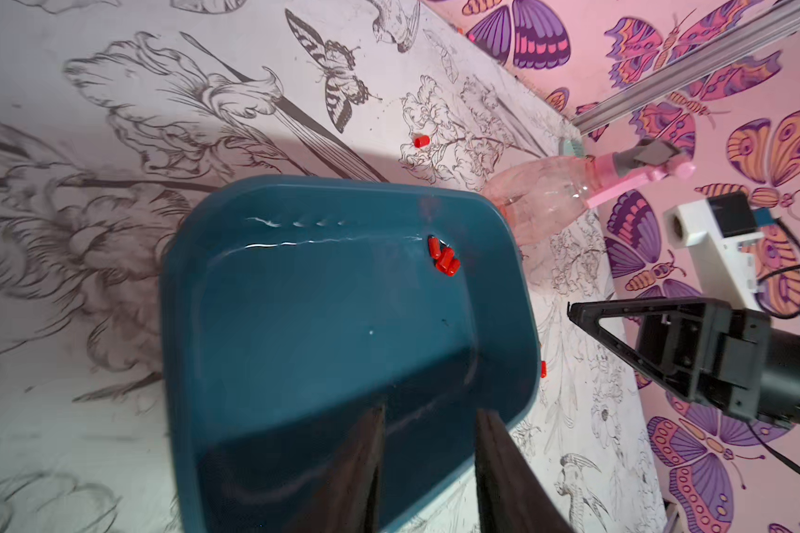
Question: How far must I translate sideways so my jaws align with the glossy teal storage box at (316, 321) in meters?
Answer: 0.075 left

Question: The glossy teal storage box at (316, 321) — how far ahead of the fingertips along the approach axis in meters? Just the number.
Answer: 0.104

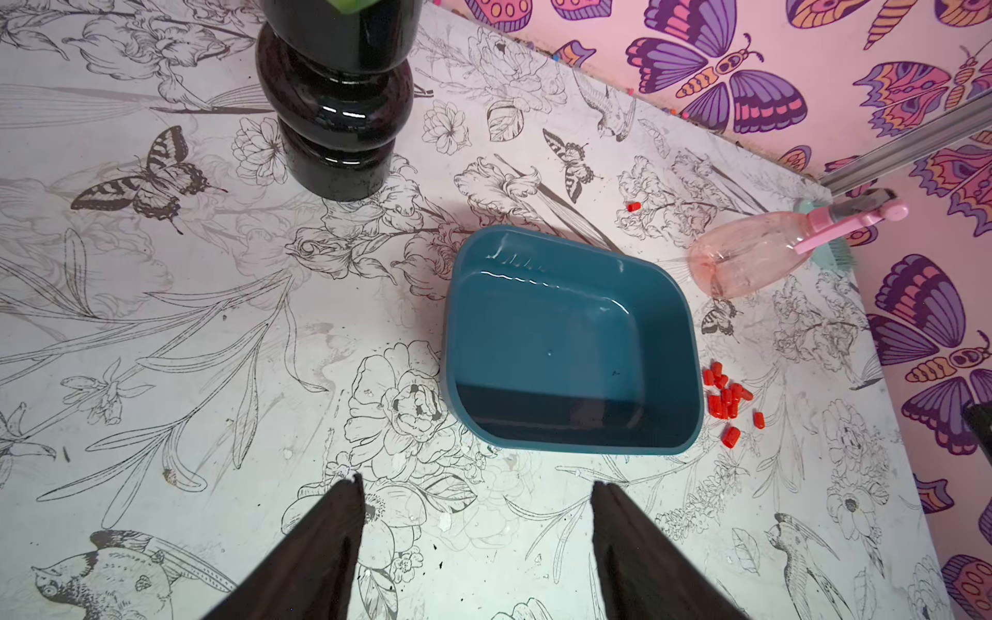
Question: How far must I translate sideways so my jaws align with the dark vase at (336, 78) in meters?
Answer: 0.088 left

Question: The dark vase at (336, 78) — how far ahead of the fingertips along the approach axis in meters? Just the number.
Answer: 0.189

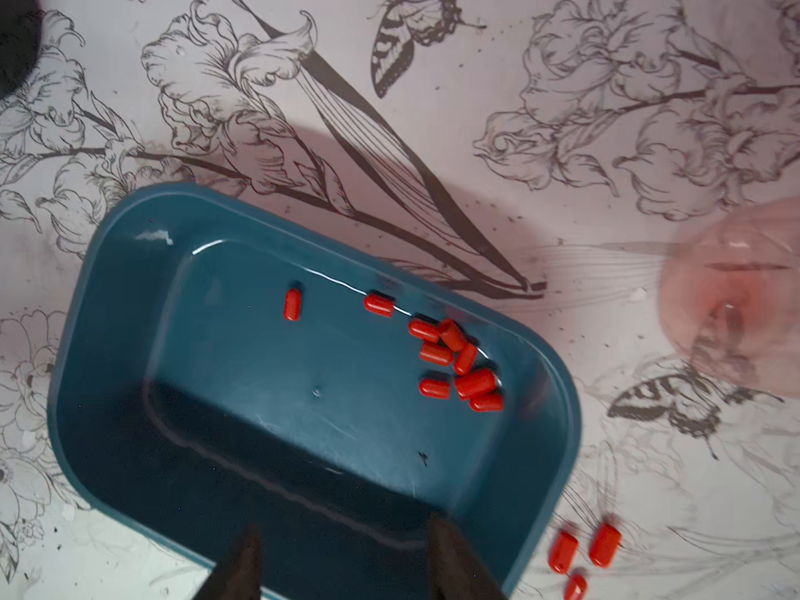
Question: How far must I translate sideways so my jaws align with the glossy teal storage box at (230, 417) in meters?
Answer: 0.078 left

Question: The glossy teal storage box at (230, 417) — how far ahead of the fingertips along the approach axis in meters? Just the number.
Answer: 0.136

